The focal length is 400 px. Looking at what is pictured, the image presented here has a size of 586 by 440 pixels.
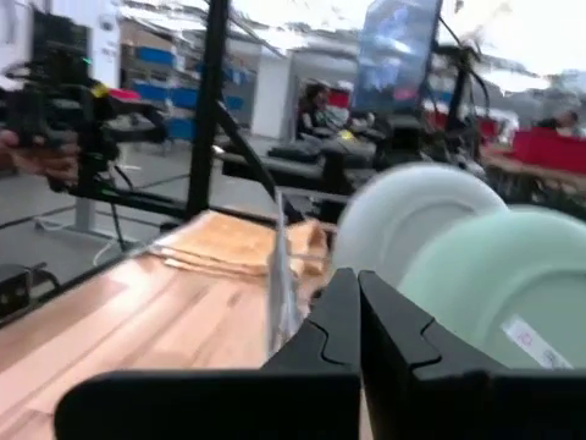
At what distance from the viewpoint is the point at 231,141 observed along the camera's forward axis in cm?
79.7

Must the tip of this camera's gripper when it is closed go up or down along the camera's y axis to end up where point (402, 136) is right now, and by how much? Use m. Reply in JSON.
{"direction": "up", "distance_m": 0.148}

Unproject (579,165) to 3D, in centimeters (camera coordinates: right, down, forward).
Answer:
(178.2, -33.9, 230.9)

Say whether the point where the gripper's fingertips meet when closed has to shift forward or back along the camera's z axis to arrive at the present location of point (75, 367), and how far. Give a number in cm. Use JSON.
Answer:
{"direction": "forward", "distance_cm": 24.0}

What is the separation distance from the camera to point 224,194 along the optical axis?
868mm

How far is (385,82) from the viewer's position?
44.59 inches

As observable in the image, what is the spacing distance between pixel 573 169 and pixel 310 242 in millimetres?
2395

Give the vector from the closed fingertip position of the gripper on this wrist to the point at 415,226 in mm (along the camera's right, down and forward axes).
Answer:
(97, -13, 261)

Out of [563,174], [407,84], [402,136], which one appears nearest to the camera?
[402,136]

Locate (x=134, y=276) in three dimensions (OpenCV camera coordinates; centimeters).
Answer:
(-20.1, 7.3, 52.5)

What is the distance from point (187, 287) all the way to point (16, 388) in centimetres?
22.0

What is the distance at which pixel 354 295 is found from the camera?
86 millimetres

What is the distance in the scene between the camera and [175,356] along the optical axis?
15.10 inches

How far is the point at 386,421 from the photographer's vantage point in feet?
0.24

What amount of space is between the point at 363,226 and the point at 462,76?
1.26m

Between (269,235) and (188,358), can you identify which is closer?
(188,358)

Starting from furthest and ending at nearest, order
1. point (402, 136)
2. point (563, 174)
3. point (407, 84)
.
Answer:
point (563, 174), point (407, 84), point (402, 136)

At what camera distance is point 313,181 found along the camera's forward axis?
3.610 feet

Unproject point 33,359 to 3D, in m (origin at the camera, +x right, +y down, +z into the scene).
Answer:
(-0.219, 0.118, 0.350)

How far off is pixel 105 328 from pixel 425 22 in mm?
954

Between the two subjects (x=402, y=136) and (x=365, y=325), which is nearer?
(x=365, y=325)

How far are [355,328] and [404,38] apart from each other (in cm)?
113.2

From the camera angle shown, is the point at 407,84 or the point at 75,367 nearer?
the point at 75,367

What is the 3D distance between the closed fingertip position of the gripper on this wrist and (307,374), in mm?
75

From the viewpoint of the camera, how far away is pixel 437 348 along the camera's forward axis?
6.2 cm

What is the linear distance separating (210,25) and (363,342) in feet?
2.50

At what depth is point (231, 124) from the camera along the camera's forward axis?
0.79 metres
